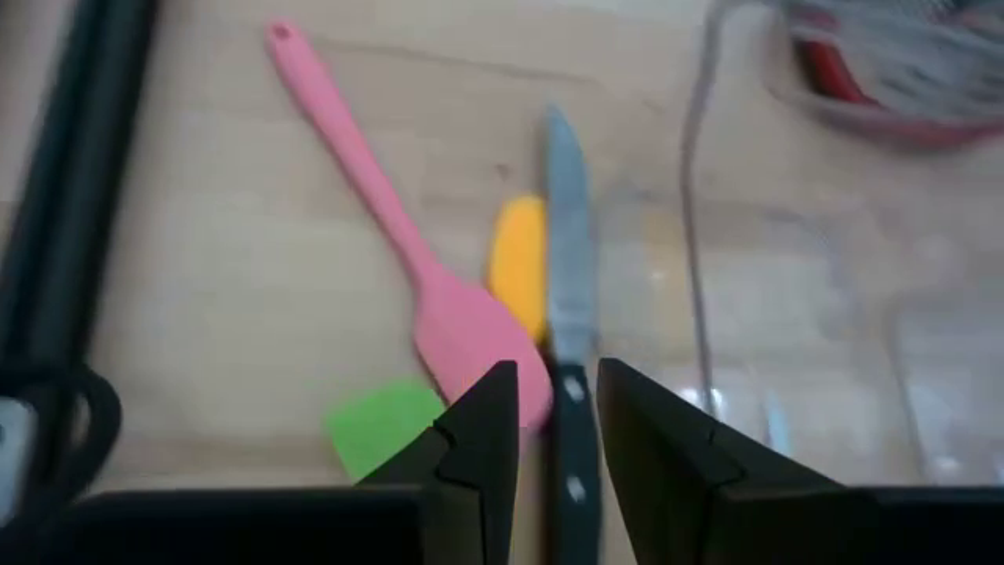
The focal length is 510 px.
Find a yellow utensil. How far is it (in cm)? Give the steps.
Pixel: (515, 258)
Edges: (488, 269), (545, 269)
Size in pixels = 545 − 488 = 57 px
Real size ≈ 2.5 cm
Distance from the camera = focal length × real size / size in pixels = 510 × 2.5 / 57 = 22.4 cm
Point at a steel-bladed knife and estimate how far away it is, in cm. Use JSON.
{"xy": [567, 236], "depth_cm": 23.3}
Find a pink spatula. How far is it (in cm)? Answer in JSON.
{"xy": [424, 269], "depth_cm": 21.1}
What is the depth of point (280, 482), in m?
0.18
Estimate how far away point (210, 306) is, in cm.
19.1
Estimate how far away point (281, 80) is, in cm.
22.7
